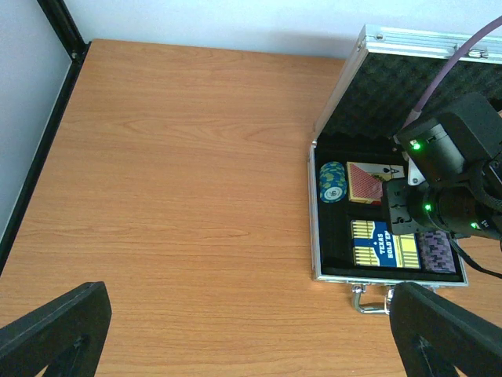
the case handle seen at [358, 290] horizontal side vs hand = right
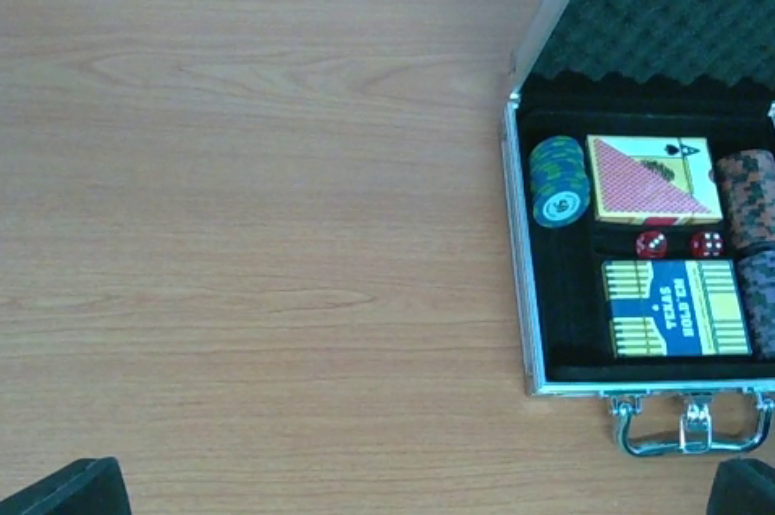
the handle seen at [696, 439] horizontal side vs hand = right
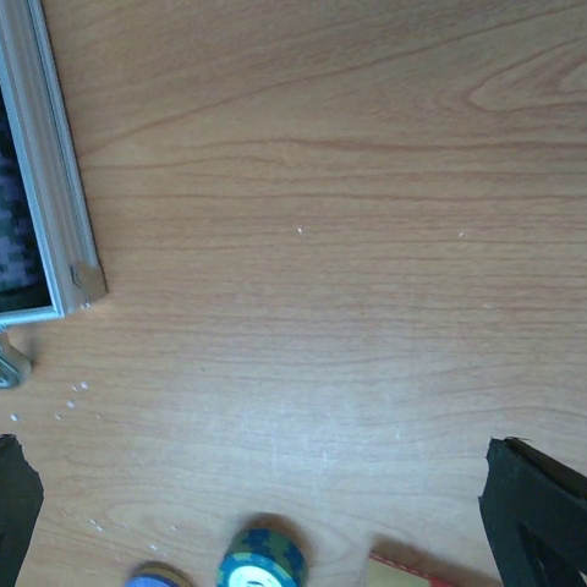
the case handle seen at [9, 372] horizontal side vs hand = left
